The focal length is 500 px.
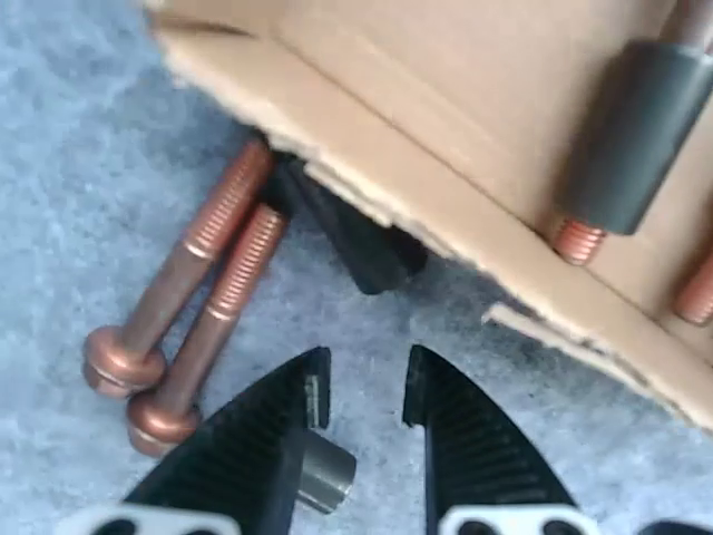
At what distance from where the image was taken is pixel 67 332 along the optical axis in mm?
133

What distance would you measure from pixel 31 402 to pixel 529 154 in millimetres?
149

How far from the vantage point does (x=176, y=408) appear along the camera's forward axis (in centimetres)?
13.0

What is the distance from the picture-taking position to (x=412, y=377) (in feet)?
0.374

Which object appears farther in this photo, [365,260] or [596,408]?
[596,408]

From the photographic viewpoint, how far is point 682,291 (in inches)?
4.76

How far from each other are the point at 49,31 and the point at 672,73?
12.0 cm

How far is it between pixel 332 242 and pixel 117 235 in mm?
53

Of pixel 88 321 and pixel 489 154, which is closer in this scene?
pixel 489 154

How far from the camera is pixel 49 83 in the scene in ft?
0.349

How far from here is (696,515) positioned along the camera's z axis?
0.516ft

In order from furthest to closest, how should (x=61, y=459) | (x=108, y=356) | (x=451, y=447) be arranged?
(x=61, y=459) → (x=108, y=356) → (x=451, y=447)

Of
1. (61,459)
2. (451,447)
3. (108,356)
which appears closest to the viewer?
(451,447)

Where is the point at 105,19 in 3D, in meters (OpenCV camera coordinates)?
(-0.053, -0.050, 0.101)

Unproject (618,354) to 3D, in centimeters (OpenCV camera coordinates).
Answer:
(4.1, 1.4, 8.3)

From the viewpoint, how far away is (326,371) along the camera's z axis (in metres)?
0.116

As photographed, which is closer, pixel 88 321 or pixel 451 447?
pixel 451 447

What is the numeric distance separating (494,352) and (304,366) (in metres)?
0.052

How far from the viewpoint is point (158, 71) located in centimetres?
10.5

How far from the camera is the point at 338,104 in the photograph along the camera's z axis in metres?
0.090

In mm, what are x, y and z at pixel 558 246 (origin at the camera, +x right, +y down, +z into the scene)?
(42, -5, 111)

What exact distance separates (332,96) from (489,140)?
0.037 m

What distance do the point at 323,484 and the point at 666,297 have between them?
100 mm
